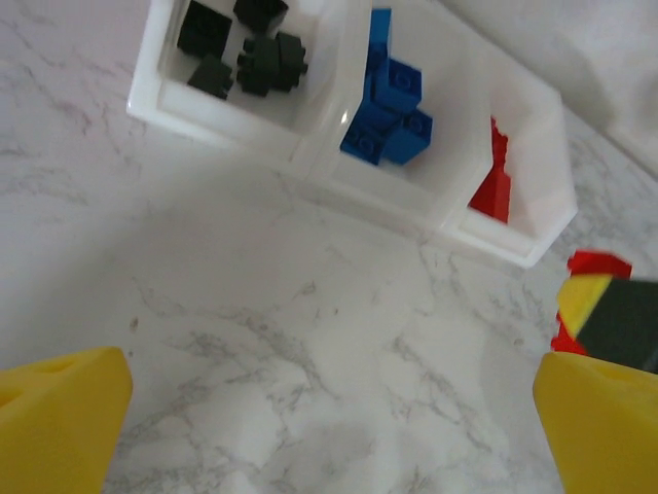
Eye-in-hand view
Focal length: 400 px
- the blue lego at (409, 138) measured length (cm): 5.0
